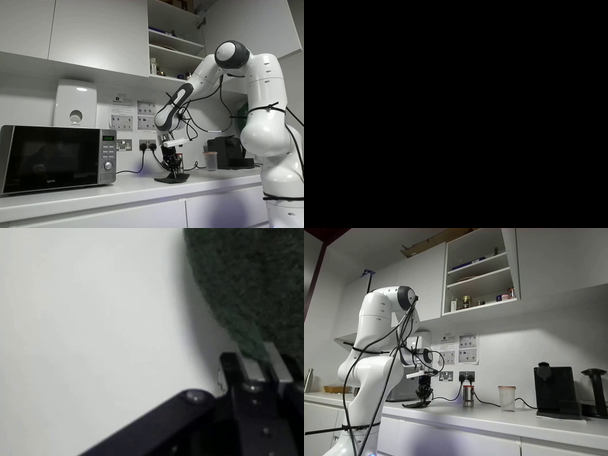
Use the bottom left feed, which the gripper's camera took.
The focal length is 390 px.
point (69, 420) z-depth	7.9 in
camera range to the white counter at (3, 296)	7.5 in
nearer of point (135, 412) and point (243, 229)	point (243, 229)
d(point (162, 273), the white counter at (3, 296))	3.1 in
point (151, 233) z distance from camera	6.7 in
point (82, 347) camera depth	7.4 in
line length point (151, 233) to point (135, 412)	3.4 in
